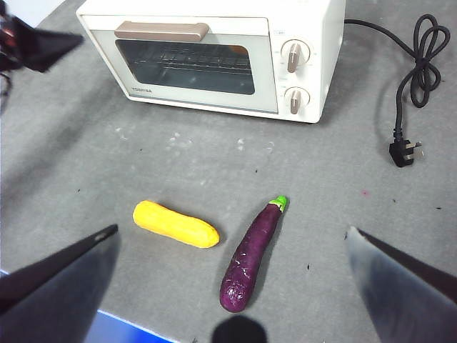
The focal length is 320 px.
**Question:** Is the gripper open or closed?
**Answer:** It is open.

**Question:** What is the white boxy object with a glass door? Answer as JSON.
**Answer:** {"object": "toaster oven"}

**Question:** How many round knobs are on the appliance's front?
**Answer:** There are two round knobs.

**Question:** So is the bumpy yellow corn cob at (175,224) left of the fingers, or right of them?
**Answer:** left

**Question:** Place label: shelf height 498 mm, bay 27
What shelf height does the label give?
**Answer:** The label gives a shelf height of 498 mm.

